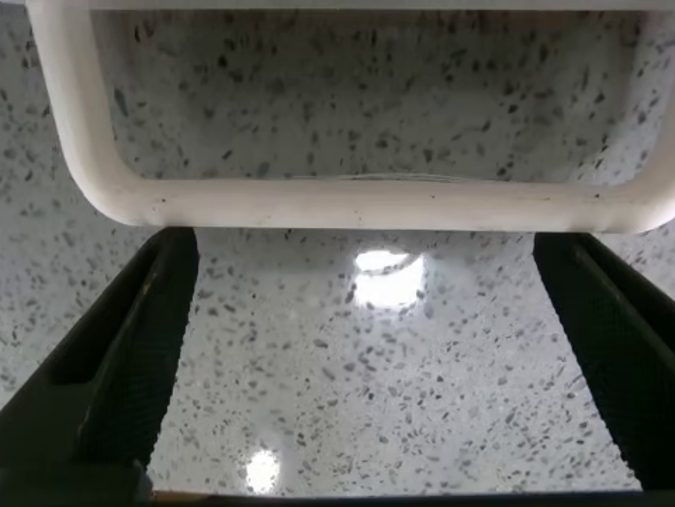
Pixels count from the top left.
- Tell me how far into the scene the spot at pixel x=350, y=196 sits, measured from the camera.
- It's roughly 108 millimeters from the lens.
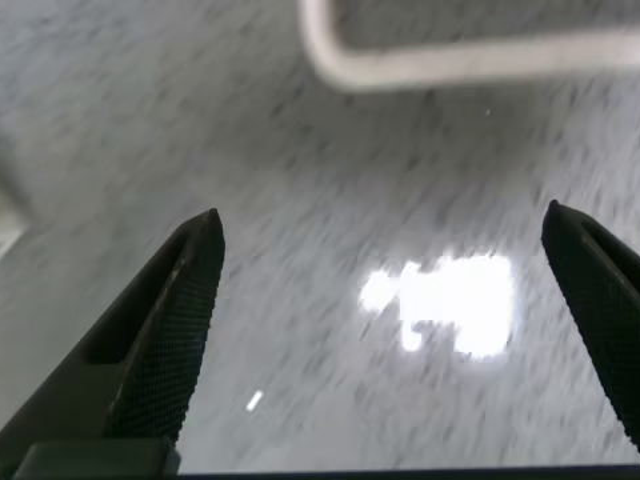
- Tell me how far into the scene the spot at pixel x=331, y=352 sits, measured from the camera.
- It's roughly 197 millimeters from the lens.
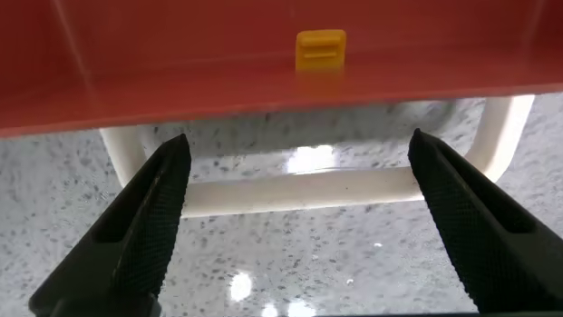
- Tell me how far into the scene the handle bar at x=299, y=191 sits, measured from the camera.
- It's roughly 120 millimeters from the lens.
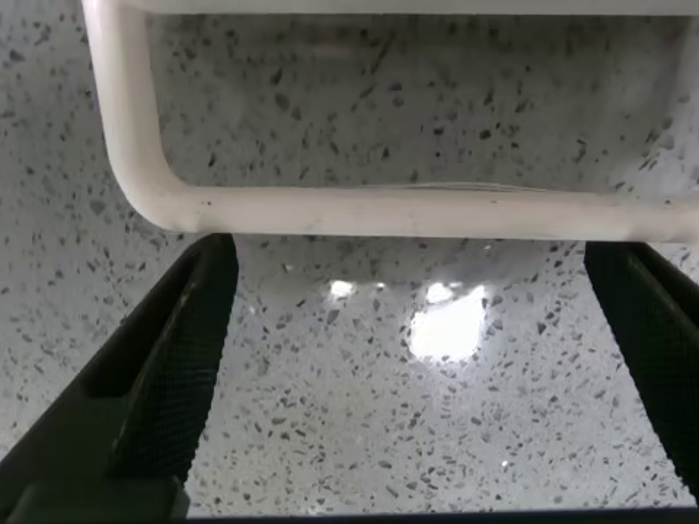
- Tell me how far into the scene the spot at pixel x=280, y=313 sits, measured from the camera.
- It's roughly 160 millimeters from the lens.
